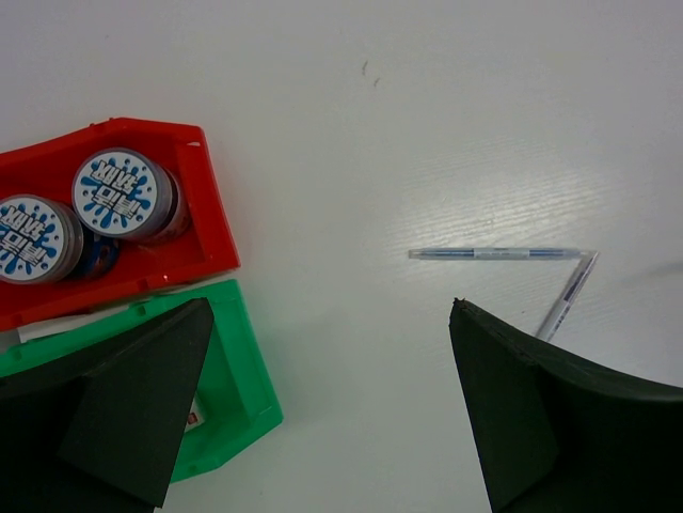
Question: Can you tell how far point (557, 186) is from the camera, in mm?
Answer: 365 mm

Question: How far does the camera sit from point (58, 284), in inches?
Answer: 13.0 in

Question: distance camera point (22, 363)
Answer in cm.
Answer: 28.2 cm

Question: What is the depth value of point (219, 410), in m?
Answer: 0.353 m

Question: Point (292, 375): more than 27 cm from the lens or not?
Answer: Yes

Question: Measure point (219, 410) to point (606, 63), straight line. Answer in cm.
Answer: 45.7 cm

